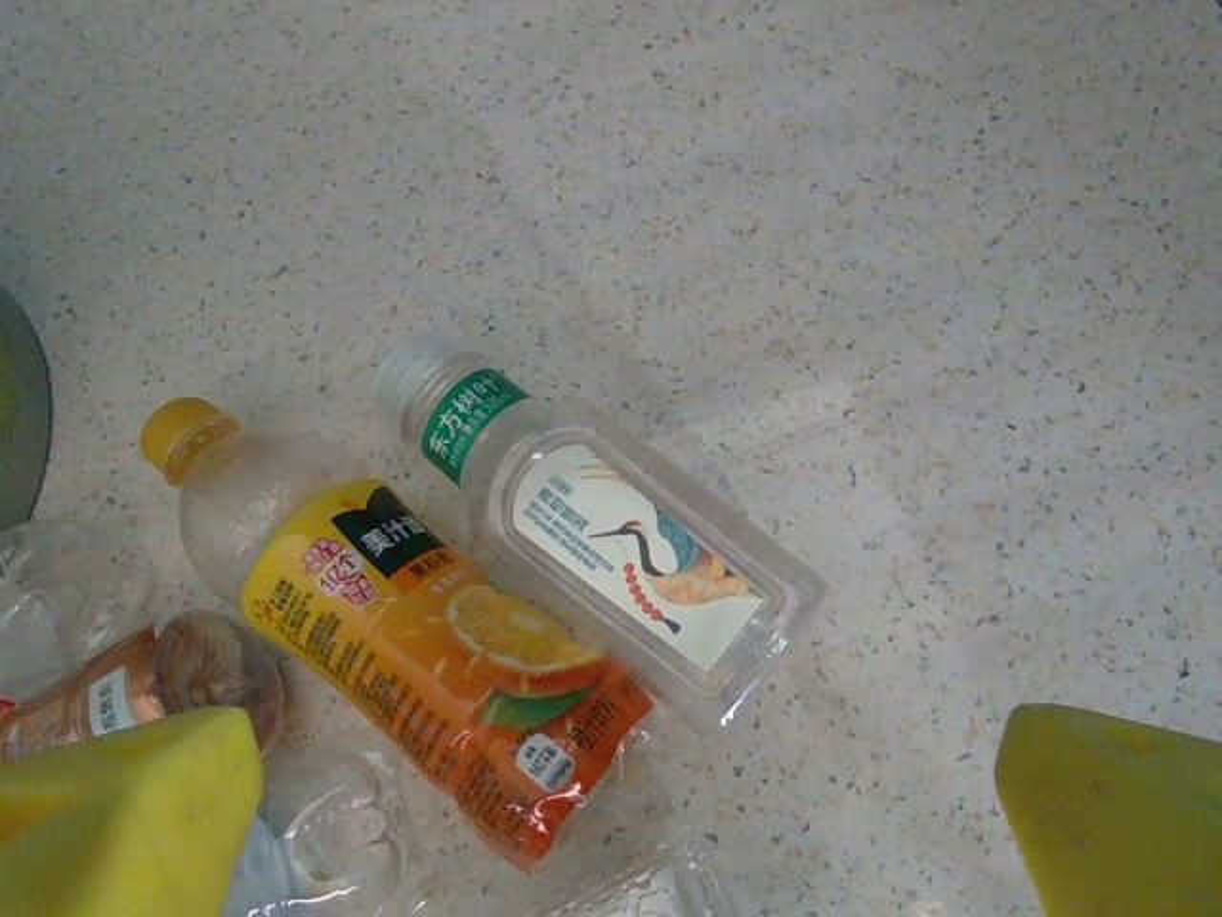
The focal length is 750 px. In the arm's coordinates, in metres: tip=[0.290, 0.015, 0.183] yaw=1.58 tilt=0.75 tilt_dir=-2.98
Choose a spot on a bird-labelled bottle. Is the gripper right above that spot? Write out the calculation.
Bird-labelled bottle: at (659, 574)
Spot straight below the gripper: (685, 709)
Offset right in the image ≈ -0.006 m
Offset up in the image ≈ 0.036 m
Image right, in the arm's axes = (cos(yaw), sin(yaw)) = (cos(1.58), sin(1.58)) = (-0.009, 1.000)
Image up, in the arm's axes = (-sin(yaw), cos(yaw)) = (-1.000, -0.009)
Move = offset right × image right + offset up × image up = -0.006 × (-0.009, 1.000) + 0.036 × (-1.000, -0.009) = (-0.036, -0.006) m
New position = tip + move = (0.290, 0.015) + (-0.036, -0.006) = (0.254, 0.009) m
Length of the move = √((-0.036)² + (-0.006)²) = 0.036 m
Lined up (within 0.02 m)? 0.036 ≥ 0.02, so no
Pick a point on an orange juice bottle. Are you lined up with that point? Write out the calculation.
Orange juice bottle: at (506, 711)
Spot straight below the gripper: (685, 709)
Offset right in the image ≈ -0.049 m
Offset up in the image ≈ -0.001 m
Image right, in the arm's axes = (cos(yaw), sin(yaw)) = (cos(1.58), sin(1.58)) = (-0.009, 1.000)
Image up, in the arm's axes = (-sin(yaw), cos(yaw)) = (-1.000, -0.009)
Move = offset right × image right + offset up × image up = -0.049 × (-0.009, 1.000) + (-0.001) × (-1.000, -0.009) = (0.001, -0.049) m
New position = tip + move = (0.290, 0.015) + (0.001, -0.049) = (0.291, -0.034) m
Length of the move = √(0.001² + (-0.049)²) = 0.049 m
Lined up (within 0.02 m)? 0.049 ≥ 0.02, so no
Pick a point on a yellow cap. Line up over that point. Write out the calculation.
Yellow cap: at (184, 425)
Spot straight below the gripper: (685, 709)
Offset right in the image ≈ -0.174 m
Offset up in the image ≈ 0.095 m
Image right, in the arm's axes = (cos(yaw), sin(yaw)) = (cos(1.58), sin(1.58)) = (-0.009, 1.000)
Image up, in the arm's axes = (-sin(yaw), cos(yaw)) = (-1.000, -0.009)
Move = offset right × image right + offset up × image up = -0.174 × (-0.009, 1.000) + 0.095 × (-1.000, -0.009) = (-0.093, -0.175) m
New position = tip + move = (0.290, 0.015) + (-0.093, -0.175) = (0.197, -0.160) m
Length of the move = √((-0.093)² + (-0.175)²) = 0.198 m
Lined up to begin with (within 0.02 m)? 0.198 ≥ 0.02, so no
